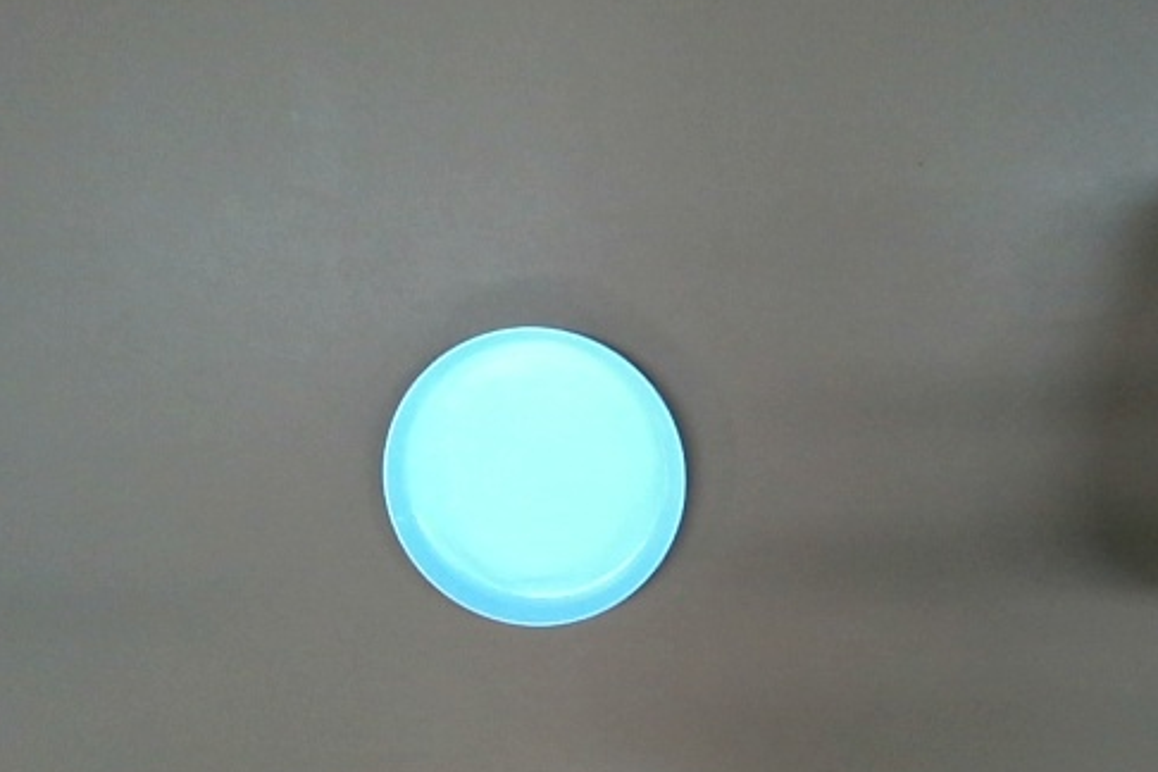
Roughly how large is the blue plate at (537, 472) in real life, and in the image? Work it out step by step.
Actual size: about 18.6 cm
Edges: (384, 476), (685, 476)
Size in pixels = 685 - 384 = 301 px
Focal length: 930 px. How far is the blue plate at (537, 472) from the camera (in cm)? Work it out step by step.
Distance from the camera = focal length * actual size / size in pixels = 930 * 18.6 / 301 = 57.5 cm
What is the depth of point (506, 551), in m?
0.59
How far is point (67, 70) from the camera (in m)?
0.54
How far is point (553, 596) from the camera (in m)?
0.59
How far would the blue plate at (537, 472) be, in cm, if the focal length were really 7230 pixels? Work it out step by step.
Distance from the camera = focal length * actual size / size in pixels = 7230 * 18.6 / 301 = 446.8 cm
